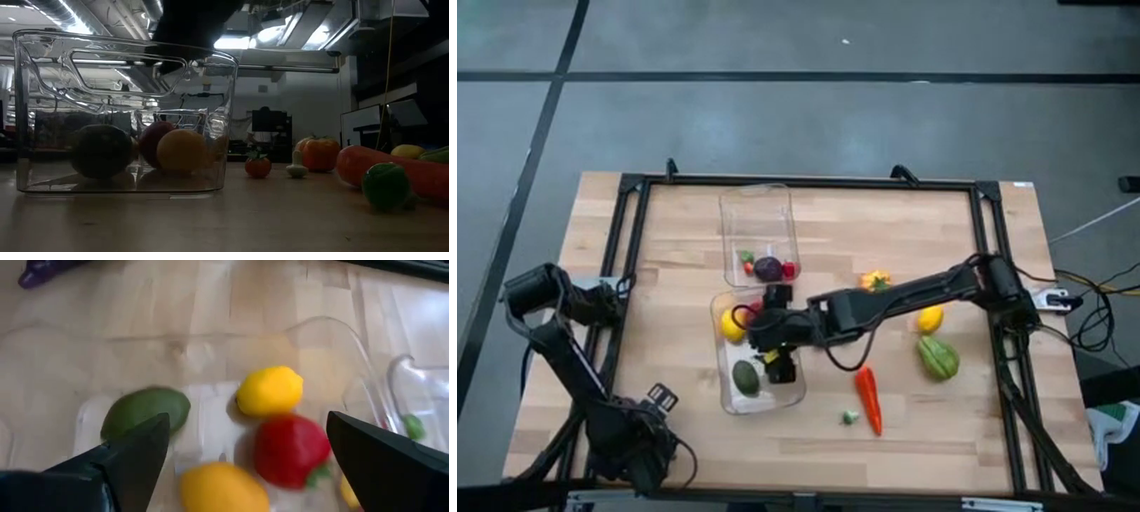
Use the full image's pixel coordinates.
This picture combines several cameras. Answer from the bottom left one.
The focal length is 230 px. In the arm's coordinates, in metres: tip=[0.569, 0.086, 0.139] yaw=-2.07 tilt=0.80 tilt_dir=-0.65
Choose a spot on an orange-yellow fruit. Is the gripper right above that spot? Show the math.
Orange-yellow fruit: at (217, 487)
Spot straight below the gripper: (214, 460)
Offset right in the picture ≈ -0.002 m
Offset up in the picture ≈ -0.026 m
Picture right, in the arm's axes = (cos(yaw), sin(yaw)) = (cos(-2.07), sin(-2.07)) = (-0.479, -0.878)
Picture up, in the arm's axes = (-sin(yaw), cos(yaw)) = (0.878, -0.479)
Move = offset right * picture right + offset up * picture up = -0.002 * (-0.479, -0.878) + (-0.026) * (0.878, -0.479) = (-0.022, 0.014) m
Target = tip + move = (0.569, 0.086) + (-0.022, 0.014) = (0.547, 0.100) m
Distance to move = sqrt((-0.022)^2 + 0.014^2) = 0.026 m
Lined up (within 0.02 m)? 0.026 >= 0.02, so no
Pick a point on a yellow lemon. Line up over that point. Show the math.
Yellow lemon: at (270, 390)
Spot straight below the gripper: (214, 460)
Offset right in the picture ≈ 0.045 m
Offset up in the picture ≈ 0.057 m
Picture right, in the arm's axes = (cos(yaw), sin(yaw)) = (cos(-2.07), sin(-2.07)) = (-0.479, -0.878)
Picture up, in the arm's axes = (-sin(yaw), cos(yaw)) = (0.878, -0.479)
Move = offset right * picture right + offset up * picture up = 0.045 * (-0.479, -0.878) + 0.057 * (0.878, -0.479) = (0.028, -0.067) m
Target = tip + move = (0.569, 0.086) + (0.028, -0.067) = (0.597, 0.019) m
Distance to move = sqrt(0.028^2 + (-0.067)^2) = 0.073 m
Lined up already (within 0.02 m)? 0.073 >= 0.02, so no
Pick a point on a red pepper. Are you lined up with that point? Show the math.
Red pepper: at (292, 451)
Spot straight below the gripper: (214, 460)
Offset right in the picture ≈ 0.055 m
Offset up in the picture ≈ 0.001 m
Picture right, in the arm's axes = (cos(yaw), sin(yaw)) = (cos(-2.07), sin(-2.07)) = (-0.479, -0.878)
Picture up, in the arm's axes = (-sin(yaw), cos(yaw)) = (0.878, -0.479)
Move = offset right * picture right + offset up * picture up = 0.055 * (-0.479, -0.878) + 0.001 * (0.878, -0.479) = (-0.025, -0.049) m
Target = tip + move = (0.569, 0.086) + (-0.025, -0.049) = (0.544, 0.037) m
Distance to move = sqrt((-0.025)^2 + (-0.049)^2) = 0.055 m
Lined up (within 0.02 m)? 0.055 >= 0.02, so no
